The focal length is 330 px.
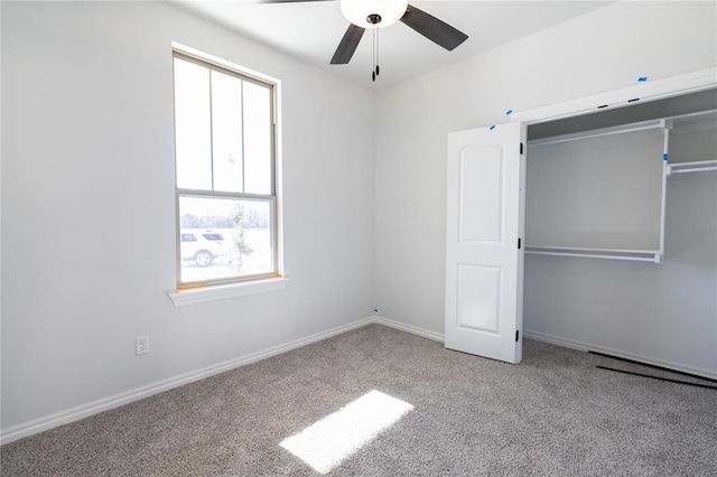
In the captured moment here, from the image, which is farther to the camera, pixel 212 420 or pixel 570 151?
pixel 570 151

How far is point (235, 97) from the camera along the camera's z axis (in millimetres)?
2965

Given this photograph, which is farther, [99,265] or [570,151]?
[570,151]

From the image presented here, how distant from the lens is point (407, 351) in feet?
10.8

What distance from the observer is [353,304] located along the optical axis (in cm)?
400

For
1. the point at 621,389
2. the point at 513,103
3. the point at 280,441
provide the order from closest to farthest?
the point at 280,441, the point at 621,389, the point at 513,103

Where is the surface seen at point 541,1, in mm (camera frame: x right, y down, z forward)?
(1361, -1760, 2451)

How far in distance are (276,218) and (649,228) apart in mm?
3469

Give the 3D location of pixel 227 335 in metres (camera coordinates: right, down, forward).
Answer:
(-1.13, 0.84, 2.86)

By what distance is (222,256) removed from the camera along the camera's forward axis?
288cm

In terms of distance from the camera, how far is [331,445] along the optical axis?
1.88 metres

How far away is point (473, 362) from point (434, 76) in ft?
9.67

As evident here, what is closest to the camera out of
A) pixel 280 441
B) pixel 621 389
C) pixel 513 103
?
pixel 280 441

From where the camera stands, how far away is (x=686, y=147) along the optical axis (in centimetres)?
289

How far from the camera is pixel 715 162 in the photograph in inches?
97.7

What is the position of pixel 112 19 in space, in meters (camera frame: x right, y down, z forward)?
(-1.65, -1.47, 2.21)

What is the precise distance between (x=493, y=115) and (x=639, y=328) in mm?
2391

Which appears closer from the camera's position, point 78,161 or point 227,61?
point 78,161

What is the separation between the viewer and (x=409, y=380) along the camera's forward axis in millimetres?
2674

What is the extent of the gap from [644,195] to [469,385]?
7.78ft

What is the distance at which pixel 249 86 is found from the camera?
10.0 feet

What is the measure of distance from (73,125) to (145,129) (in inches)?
15.7

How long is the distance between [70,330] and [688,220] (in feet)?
15.7
